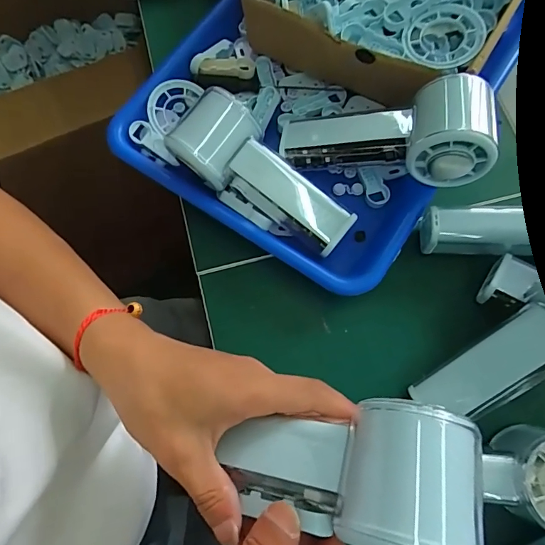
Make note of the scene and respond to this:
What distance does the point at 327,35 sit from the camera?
30.5 cm

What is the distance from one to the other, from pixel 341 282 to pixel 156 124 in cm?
20.5

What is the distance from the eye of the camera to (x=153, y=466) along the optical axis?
0.314 metres

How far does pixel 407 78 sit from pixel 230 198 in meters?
0.159

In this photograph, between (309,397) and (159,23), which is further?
(159,23)

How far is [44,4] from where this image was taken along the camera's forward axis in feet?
2.341

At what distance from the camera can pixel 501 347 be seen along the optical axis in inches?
10.42

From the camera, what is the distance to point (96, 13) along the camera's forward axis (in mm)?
766

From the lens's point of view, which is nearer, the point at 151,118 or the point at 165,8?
the point at 151,118

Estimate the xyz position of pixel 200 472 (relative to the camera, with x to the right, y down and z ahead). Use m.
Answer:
(-0.035, 0.097, 0.203)

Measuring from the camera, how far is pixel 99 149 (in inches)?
22.84

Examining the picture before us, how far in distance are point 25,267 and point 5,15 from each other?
0.680m

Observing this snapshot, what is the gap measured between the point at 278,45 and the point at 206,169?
0.136m

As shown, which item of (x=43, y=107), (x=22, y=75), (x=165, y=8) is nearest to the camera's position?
(x=165, y=8)

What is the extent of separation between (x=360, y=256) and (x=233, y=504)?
193 millimetres

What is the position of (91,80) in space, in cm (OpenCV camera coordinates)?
(-29.3, -31.2, 67.4)

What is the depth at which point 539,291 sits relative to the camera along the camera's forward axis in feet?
0.845

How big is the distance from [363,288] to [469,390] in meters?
0.095

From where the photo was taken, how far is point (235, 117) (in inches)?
12.01

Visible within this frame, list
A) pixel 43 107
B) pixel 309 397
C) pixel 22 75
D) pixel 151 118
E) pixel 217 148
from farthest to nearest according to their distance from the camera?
pixel 22 75
pixel 43 107
pixel 151 118
pixel 217 148
pixel 309 397

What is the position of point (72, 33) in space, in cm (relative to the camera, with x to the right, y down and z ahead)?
(-37.9, -45.4, 78.9)

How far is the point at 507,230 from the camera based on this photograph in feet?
0.963

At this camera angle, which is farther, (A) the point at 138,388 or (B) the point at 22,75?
(B) the point at 22,75
